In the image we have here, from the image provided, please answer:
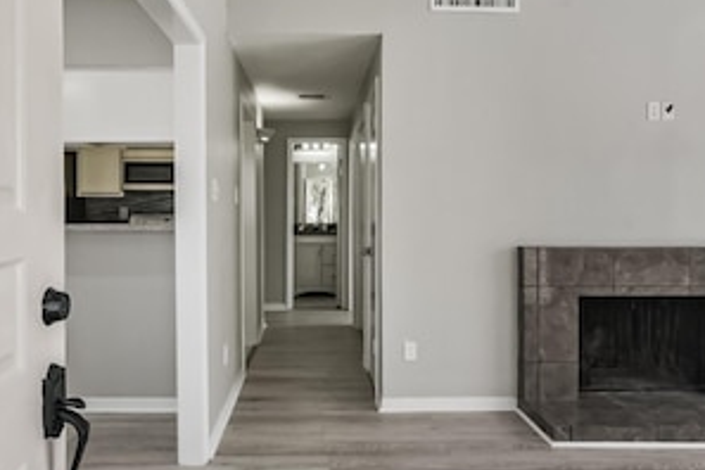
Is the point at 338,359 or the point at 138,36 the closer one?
the point at 138,36

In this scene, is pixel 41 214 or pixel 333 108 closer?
pixel 41 214

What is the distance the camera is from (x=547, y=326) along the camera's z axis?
413cm

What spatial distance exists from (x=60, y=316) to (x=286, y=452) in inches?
101

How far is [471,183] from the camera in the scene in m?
4.19

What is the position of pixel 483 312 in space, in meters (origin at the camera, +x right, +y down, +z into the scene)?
(0.78, 0.46, 4.23)

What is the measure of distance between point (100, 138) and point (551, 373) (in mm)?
2968

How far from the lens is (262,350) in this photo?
6075mm

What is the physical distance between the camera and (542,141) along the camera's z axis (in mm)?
4195

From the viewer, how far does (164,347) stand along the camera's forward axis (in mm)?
4049

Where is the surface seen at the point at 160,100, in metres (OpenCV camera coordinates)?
(-1.11, -0.78, 3.88)

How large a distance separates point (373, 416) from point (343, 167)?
4.52 m

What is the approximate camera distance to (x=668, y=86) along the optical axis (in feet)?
13.8

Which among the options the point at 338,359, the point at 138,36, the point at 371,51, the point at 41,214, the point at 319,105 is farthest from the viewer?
the point at 319,105

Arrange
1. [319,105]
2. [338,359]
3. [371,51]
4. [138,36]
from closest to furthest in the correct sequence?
[138,36] → [371,51] → [338,359] → [319,105]

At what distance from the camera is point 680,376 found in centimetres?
445

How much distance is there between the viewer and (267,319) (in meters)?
7.78

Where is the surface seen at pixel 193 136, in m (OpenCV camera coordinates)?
(-0.77, -0.47, 3.23)

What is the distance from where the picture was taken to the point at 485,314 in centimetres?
423

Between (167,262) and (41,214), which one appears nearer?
(41,214)

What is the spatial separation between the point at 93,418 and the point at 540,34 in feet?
11.4

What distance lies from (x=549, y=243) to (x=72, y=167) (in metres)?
2.95

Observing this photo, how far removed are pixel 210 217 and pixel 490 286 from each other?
180cm
